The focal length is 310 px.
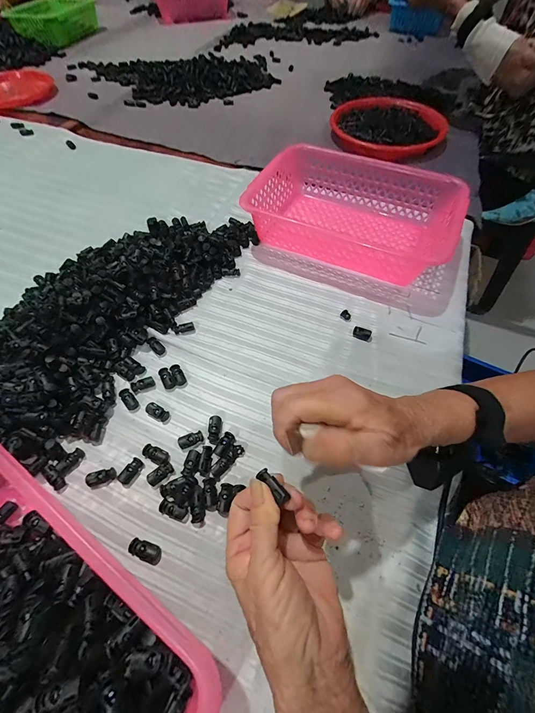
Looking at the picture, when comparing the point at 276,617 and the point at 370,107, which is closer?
the point at 276,617

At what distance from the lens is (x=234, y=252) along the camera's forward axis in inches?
19.29

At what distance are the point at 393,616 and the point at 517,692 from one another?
0.10m

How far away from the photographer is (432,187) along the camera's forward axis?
1.455 feet

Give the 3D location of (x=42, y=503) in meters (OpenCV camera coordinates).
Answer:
(-0.176, 0.115, 0.239)

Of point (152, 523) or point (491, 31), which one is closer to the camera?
point (152, 523)

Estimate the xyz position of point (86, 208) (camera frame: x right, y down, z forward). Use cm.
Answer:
(-33.9, -27.8, 57.3)

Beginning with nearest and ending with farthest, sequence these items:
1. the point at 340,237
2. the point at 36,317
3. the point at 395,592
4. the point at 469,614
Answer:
the point at 469,614, the point at 395,592, the point at 36,317, the point at 340,237

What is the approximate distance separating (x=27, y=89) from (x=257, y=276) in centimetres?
87.6

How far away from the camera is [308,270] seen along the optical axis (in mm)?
472

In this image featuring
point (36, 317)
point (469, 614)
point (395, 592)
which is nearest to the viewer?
point (469, 614)

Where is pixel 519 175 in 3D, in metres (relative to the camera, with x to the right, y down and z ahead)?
(0.472, -0.339, 0.573)

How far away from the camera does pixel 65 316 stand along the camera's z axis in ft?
1.23

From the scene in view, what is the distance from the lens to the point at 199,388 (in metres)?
0.38

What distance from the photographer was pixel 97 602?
0.23m

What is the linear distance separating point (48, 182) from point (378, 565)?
84.0cm

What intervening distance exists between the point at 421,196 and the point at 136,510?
55.8cm

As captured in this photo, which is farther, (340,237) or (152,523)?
(340,237)

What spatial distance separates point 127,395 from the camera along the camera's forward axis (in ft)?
1.18

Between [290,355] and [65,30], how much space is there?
1.35m

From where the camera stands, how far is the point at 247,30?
3.184ft

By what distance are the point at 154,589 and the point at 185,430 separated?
0.474 feet

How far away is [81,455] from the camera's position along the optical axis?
33.2 cm
